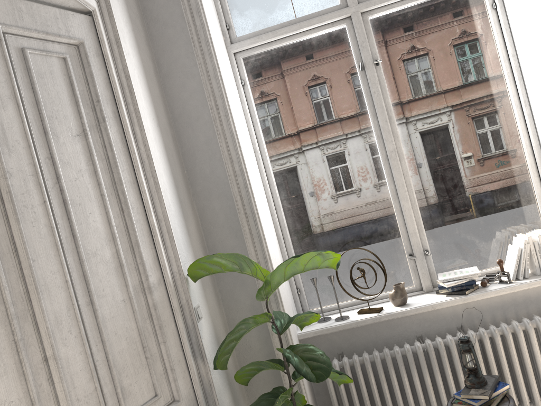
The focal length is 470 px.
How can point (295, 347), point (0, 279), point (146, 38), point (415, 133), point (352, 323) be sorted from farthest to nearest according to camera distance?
point (415, 133) → point (352, 323) → point (146, 38) → point (295, 347) → point (0, 279)

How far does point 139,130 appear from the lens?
7.10ft

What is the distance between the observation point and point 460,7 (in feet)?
9.95

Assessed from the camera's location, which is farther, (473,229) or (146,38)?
(473,229)

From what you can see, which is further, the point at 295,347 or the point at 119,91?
the point at 295,347

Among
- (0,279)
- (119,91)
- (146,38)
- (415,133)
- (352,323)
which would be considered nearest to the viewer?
(0,279)

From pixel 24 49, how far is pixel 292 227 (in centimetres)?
197

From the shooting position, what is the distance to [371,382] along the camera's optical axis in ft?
9.22

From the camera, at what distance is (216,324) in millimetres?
2624

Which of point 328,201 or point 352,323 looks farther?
point 328,201

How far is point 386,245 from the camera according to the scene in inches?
125

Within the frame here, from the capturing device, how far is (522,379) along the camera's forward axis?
270cm

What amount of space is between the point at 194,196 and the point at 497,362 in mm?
2070

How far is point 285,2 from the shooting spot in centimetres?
318

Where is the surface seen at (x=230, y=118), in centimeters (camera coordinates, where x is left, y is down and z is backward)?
(24, -52, -274)

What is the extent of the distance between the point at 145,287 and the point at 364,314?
154 centimetres

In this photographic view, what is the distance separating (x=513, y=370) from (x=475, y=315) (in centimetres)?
36

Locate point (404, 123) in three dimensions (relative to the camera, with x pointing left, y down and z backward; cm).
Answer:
(-89, -56, -311)

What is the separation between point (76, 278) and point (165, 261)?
45cm

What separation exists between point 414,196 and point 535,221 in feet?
2.58

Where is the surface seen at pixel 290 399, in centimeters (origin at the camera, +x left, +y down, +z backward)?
(-10, 97, -237)

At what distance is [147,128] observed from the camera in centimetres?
236

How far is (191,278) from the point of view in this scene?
7.40 ft
